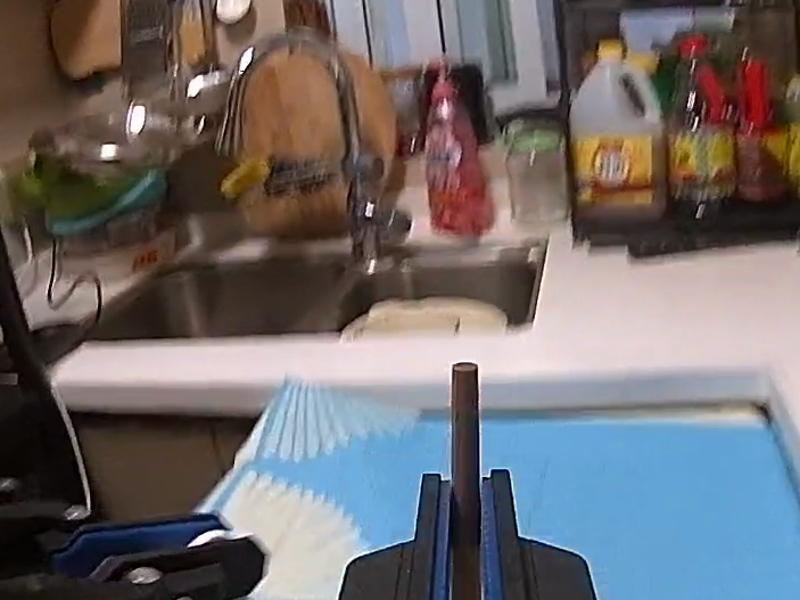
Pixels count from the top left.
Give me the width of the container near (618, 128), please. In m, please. Roughly 0.133 m.
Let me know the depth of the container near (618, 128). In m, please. Close to 0.931 m.
